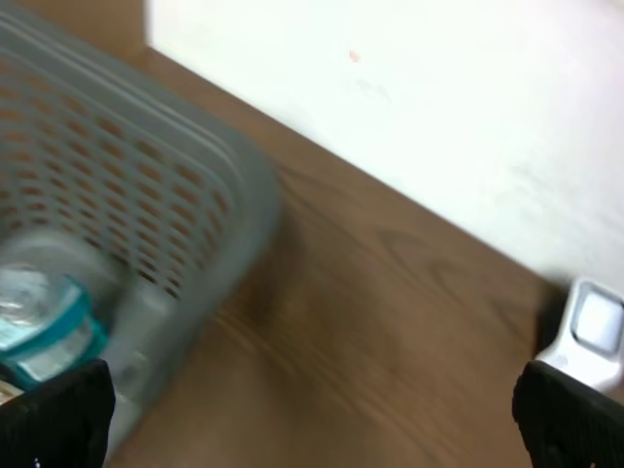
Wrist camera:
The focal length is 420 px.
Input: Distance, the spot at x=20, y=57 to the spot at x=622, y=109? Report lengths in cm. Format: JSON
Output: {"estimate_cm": 58.2}
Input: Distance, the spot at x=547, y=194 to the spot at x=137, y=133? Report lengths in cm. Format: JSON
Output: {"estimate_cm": 52.2}
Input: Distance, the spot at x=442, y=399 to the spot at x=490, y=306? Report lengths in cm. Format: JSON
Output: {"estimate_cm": 17.0}
